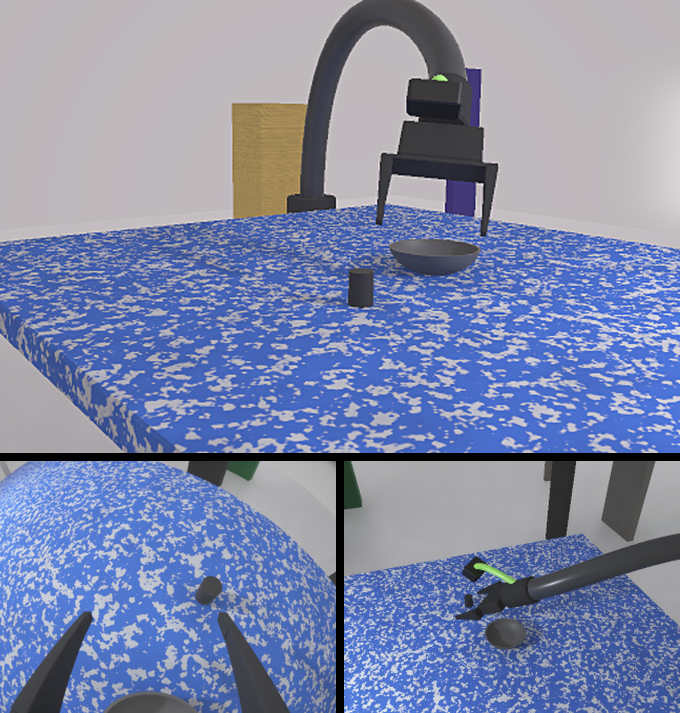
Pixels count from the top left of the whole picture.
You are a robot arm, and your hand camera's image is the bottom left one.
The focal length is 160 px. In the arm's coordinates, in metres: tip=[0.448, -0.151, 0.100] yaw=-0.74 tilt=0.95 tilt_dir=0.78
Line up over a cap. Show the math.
Cap: pixel (208, 590)
Spot straight below the gripper: (154, 630)
Error right in the image ~ 0.055 m
Error up in the image ~ 0.035 m
Image right, in the arm's axes = (cos(yaw), sin(yaw)) = (cos(-0.74), sin(-0.74)) = (0.738, -0.674)
Image up, in the arm's axes = (-sin(yaw), cos(yaw)) = (0.674, 0.738)
Move = error right * image right + error up * image up = 0.055 * (0.738, -0.674) + 0.035 * (0.674, 0.738) = (0.064, -0.011) m
New position = tip + move = (0.448, -0.151) + (0.064, -0.011) = (0.512, -0.162) m
Length of the move = sqrt(0.064**2 + (-0.011)**2) = 0.065 m
Lined up before the move (within 0.02 m)? 0.065 >= 0.02, so no
